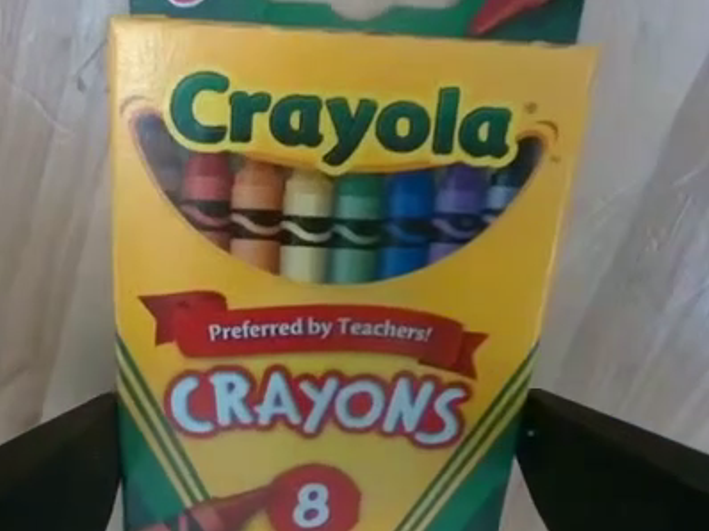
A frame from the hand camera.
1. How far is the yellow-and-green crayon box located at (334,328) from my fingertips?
The yellow-and-green crayon box located at (334,328) is 2.5 centimeters away.
